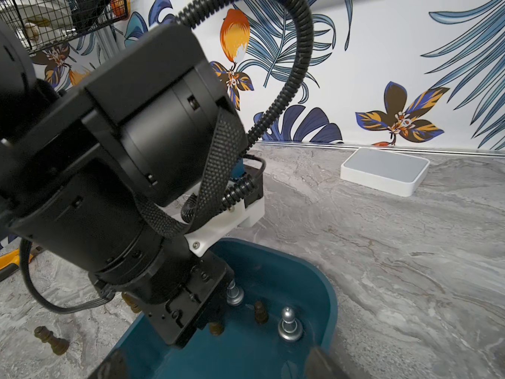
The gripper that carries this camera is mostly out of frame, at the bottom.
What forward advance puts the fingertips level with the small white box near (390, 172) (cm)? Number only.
31.0
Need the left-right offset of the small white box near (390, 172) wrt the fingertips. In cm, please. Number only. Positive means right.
+25.8
